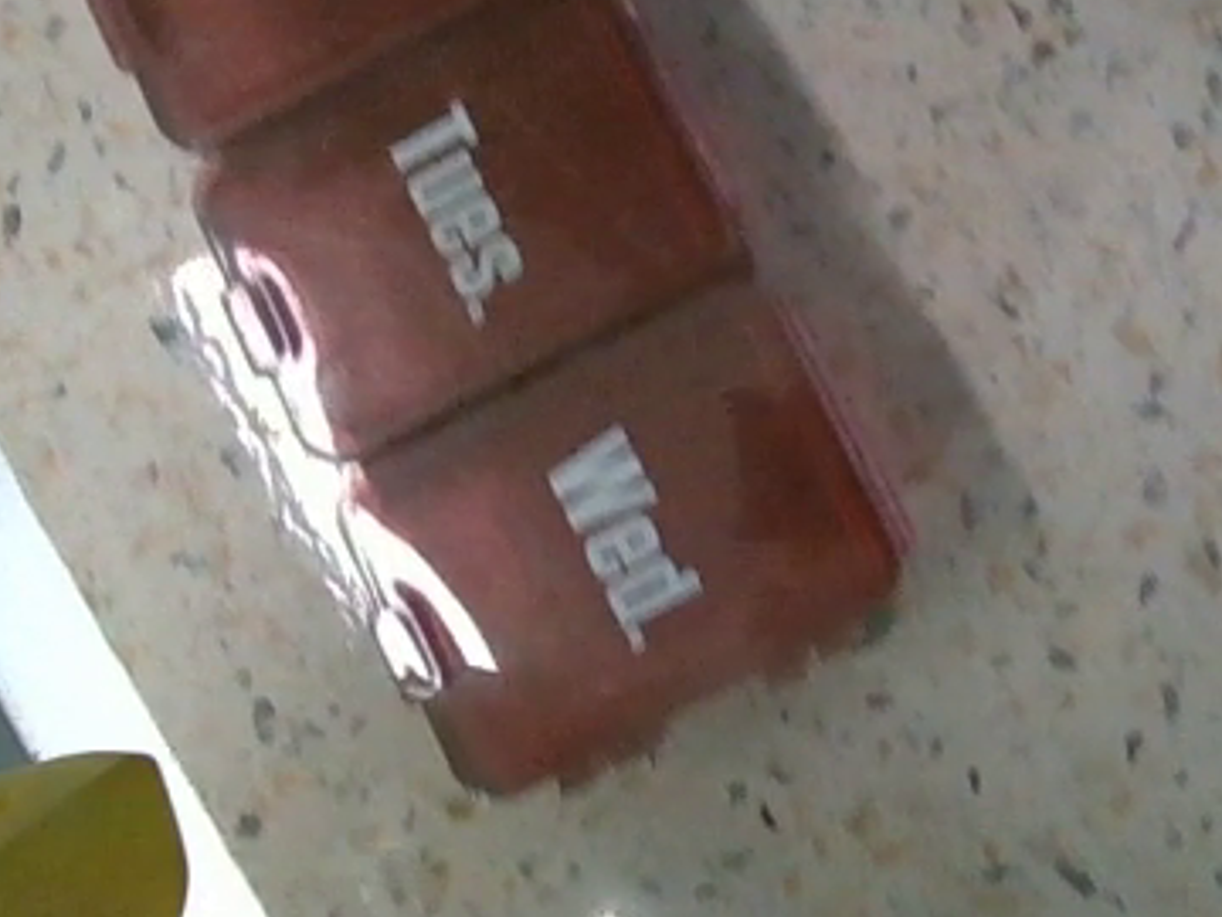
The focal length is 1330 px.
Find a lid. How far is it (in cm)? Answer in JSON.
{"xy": [487, 202], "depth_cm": 10.9}
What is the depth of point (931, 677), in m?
0.120
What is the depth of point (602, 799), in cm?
12.1
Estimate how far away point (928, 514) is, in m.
0.122
